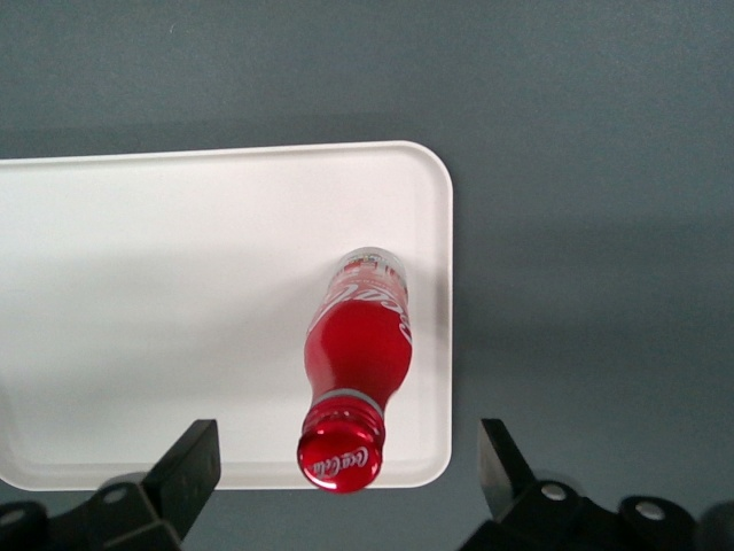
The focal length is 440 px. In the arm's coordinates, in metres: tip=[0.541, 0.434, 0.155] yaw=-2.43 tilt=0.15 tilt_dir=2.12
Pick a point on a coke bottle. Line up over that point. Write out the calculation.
Coke bottle: at (357, 346)
Spot straight below the gripper: (344, 427)
Error right in the image ≈ 0.002 m
Error up in the image ≈ 0.015 m
Image right, in the arm's axes = (cos(yaw), sin(yaw)) = (cos(-2.43), sin(-2.43)) = (-0.757, -0.653)
Image up, in the arm's axes = (-sin(yaw), cos(yaw)) = (0.653, -0.757)
Move = error right * image right + error up * image up = 0.002 * (-0.757, -0.653) + 0.015 * (0.653, -0.757) = (0.008, -0.013) m
Target = tip + move = (0.541, 0.434) + (0.008, -0.013) = (0.549, 0.421) m
Length of the move = sqrt(0.008^2 + (-0.013)^2) = 0.015 m
Lined up before moving (within 0.02 m)? 0.015 < 0.02, so yes
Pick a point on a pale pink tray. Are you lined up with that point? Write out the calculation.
Pale pink tray: at (172, 288)
Spot straight below the gripper: (344, 427)
Error right in the image ≈ -0.140 m
Error up in the image ≈ 0.000 m
Image right, in the arm's axes = (cos(yaw), sin(yaw)) = (cos(-2.43), sin(-2.43)) = (-0.757, -0.653)
Image up, in the arm's axes = (-sin(yaw), cos(yaw)) = (0.653, -0.757)
Move = error right * image right + error up * image up = -0.140 * (-0.757, -0.653) + 0.000 * (0.653, -0.757) = (0.106, 0.091) m
Target = tip + move = (0.541, 0.434) + (0.106, 0.091) = (0.647, 0.525) m
Length of the move = sqrt(0.106^2 + 0.091^2) = 0.140 m
Lined up (within 0.02 m)? 0.140 >= 0.02, so no
